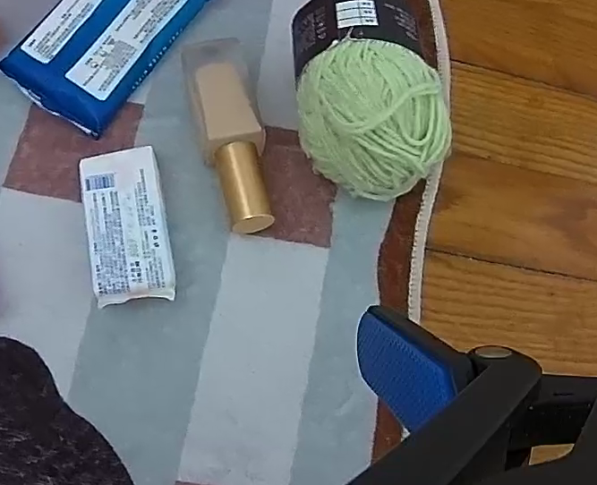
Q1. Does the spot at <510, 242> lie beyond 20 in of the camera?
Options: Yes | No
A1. No

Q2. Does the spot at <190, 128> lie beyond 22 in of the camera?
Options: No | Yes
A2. No

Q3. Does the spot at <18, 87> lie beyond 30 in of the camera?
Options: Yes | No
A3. No

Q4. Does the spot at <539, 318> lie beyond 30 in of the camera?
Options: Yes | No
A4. No

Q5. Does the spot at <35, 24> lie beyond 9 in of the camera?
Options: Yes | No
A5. Yes

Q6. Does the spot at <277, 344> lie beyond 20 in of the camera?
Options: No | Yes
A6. No

